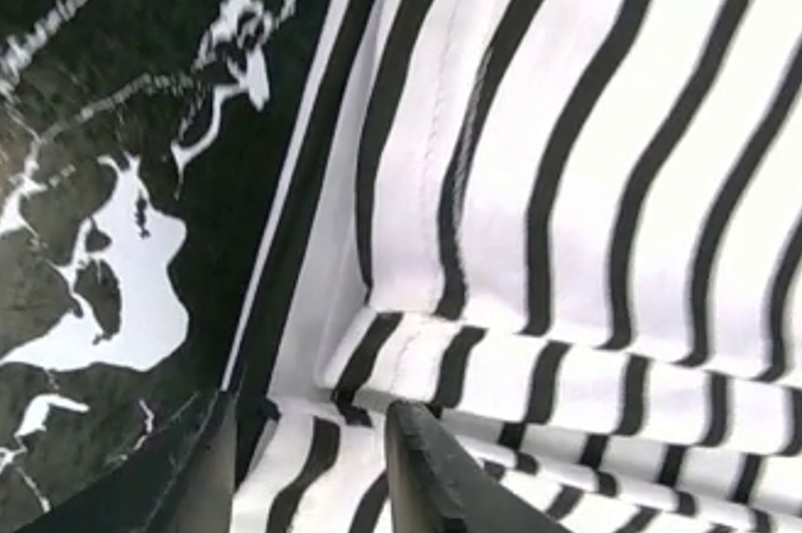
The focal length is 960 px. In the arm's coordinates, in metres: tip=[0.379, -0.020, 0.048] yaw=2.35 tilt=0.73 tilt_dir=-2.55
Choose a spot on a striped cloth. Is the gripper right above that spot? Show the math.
Striped cloth: pixel (712, 218)
Spot straight below the gripper: (282, 384)
Gap right in the picture ≈ 0.087 m
Gap up in the picture ≈ 0.032 m
Picture right, in the arm's axes = (cos(yaw), sin(yaw)) = (cos(2.35), sin(2.35)) = (-0.703, 0.711)
Picture up, in the arm's axes = (-sin(yaw), cos(yaw)) = (-0.711, -0.703)
Move = gap right · picture right + gap up · picture up = 0.087 · (-0.703, 0.711) + 0.032 · (-0.711, -0.703) = (-0.084, 0.039) m
Target = tip + move = (0.379, -0.020) + (-0.084, 0.039) = (0.295, 0.019) m
Length of the move = √((-0.084)² + 0.039²) = 0.093 m
Lined up (within 0.02 m)? 0.093 ≥ 0.02, so no
